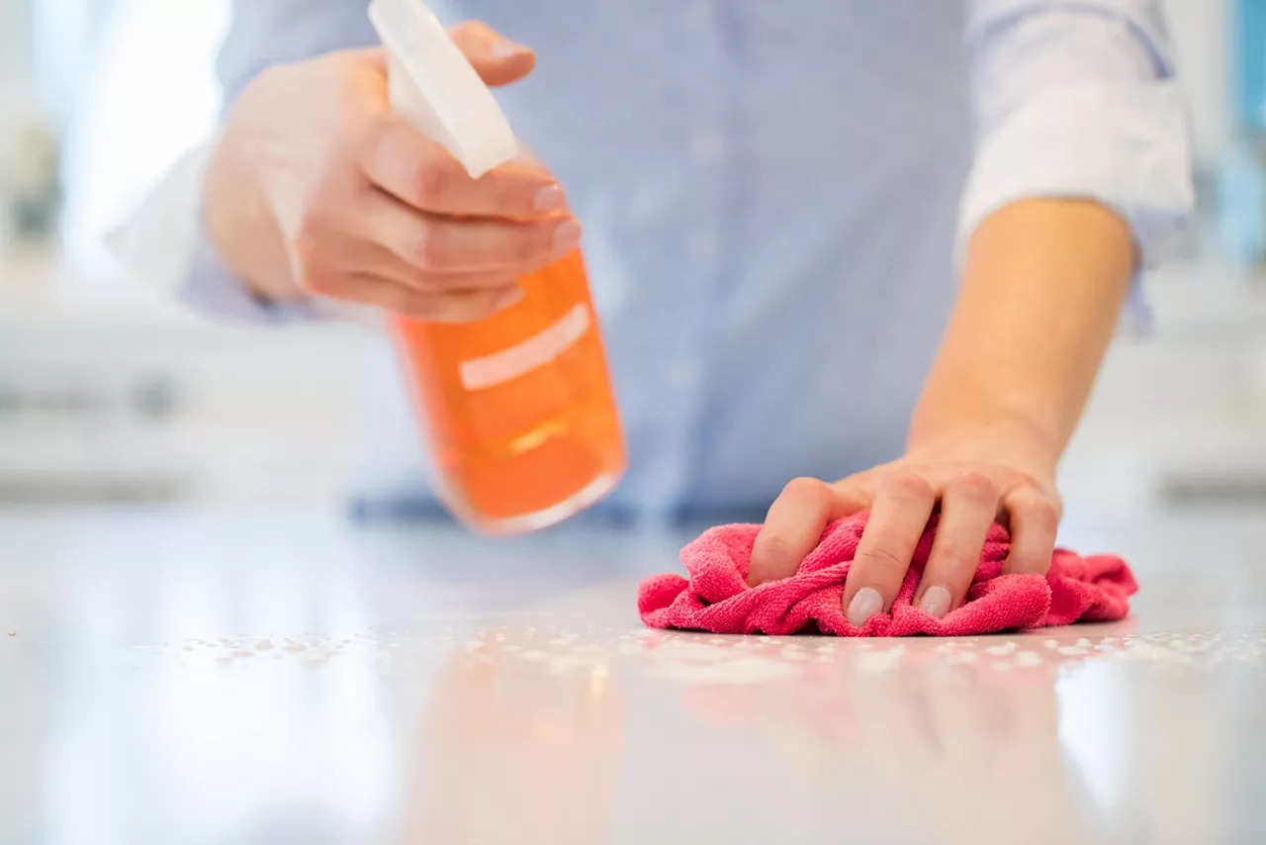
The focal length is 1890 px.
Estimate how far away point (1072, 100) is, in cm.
80.3
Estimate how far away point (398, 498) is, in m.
1.067
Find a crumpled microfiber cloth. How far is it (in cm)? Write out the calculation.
Pixel: (831, 566)
Edges: (641, 590), (1134, 590)
Span in pixels = 1134 - 641 = 493 px
Real span: about 16.2 cm
Distance = focal length * real span / span in pixels = 1890 * 16.2 / 493 = 62.1 cm
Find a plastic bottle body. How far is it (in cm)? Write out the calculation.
Pixel: (518, 406)
Edges: (518, 532), (520, 281)
Span in pixels = sqrt((520 - 518)^2 + (532 - 281)^2) = 251 px
Real span: about 10.2 cm
Distance = focal length * real span / span in pixels = 1890 * 10.2 / 251 = 76.8 cm
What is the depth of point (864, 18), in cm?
98.7
